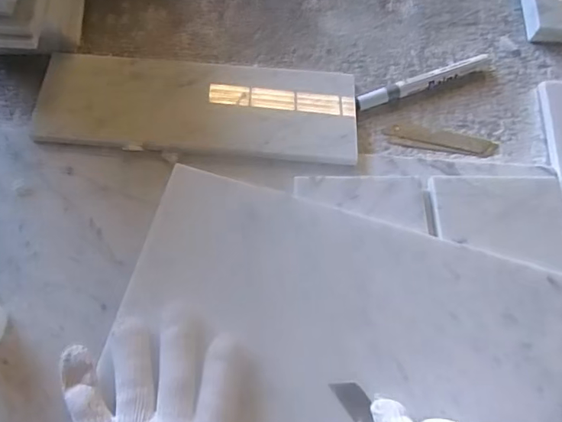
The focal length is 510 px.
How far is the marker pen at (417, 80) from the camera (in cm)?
51.0
